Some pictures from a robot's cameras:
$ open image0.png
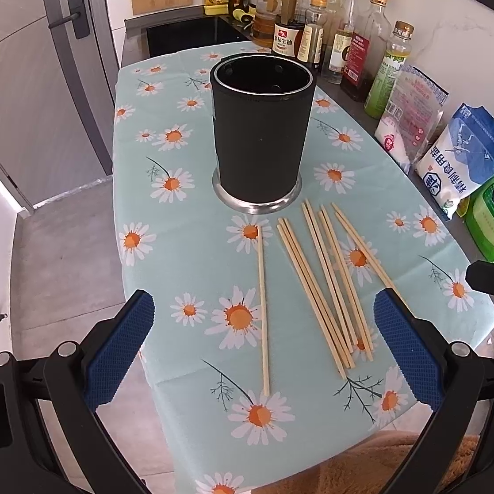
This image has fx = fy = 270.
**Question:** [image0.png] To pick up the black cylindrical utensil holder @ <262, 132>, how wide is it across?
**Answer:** 3.8 inches

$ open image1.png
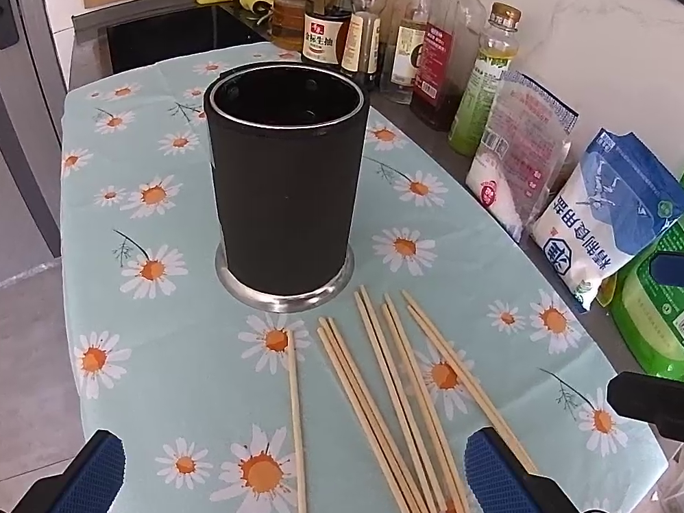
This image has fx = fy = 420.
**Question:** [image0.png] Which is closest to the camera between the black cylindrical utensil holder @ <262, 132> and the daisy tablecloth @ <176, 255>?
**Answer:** the black cylindrical utensil holder

